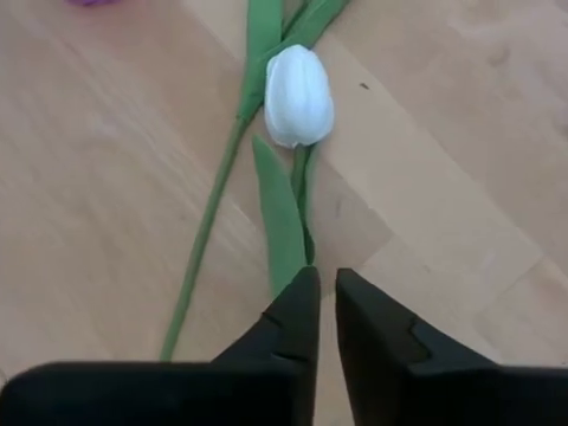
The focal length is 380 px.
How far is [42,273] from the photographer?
19.3 centimetres

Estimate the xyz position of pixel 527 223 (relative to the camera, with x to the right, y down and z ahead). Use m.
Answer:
(0.115, 0.005, 0.176)

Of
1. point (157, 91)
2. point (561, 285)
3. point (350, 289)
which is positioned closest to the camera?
point (350, 289)

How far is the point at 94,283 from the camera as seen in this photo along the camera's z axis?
0.622 feet

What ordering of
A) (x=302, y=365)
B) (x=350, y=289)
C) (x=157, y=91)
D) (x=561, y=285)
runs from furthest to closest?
(x=157, y=91) > (x=561, y=285) > (x=350, y=289) > (x=302, y=365)

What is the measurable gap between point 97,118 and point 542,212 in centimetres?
22.9

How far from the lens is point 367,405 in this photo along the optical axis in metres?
0.075

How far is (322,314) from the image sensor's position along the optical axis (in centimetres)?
17.8

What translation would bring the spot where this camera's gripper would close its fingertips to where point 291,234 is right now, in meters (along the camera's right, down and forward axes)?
(-0.009, -0.009, 0.069)

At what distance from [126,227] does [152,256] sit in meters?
0.020

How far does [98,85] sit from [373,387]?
0.677ft

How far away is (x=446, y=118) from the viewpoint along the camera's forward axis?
0.188 metres

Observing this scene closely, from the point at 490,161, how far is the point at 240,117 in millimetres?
125

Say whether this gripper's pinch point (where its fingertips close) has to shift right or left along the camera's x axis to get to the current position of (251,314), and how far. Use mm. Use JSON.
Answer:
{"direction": "left", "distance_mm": 28}

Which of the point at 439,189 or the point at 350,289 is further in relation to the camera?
the point at 439,189

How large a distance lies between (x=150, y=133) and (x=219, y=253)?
74 millimetres

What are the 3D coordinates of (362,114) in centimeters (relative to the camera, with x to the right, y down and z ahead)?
(4.0, -5.0, 19.2)

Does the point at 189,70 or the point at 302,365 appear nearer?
the point at 302,365

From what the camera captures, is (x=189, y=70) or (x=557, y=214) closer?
(x=557, y=214)

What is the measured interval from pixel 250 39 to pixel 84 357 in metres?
0.179

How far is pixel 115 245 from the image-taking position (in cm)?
19.2

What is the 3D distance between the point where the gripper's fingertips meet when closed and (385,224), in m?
0.082

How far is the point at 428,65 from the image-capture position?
7.60 inches

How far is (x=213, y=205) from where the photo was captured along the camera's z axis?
0.621 ft

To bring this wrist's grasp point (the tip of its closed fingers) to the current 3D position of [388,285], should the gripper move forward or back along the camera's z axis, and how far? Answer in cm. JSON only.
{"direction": "forward", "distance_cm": 6.8}

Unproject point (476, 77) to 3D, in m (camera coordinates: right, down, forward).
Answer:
(0.098, -0.069, 0.190)

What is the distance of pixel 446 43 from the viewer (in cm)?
19.4
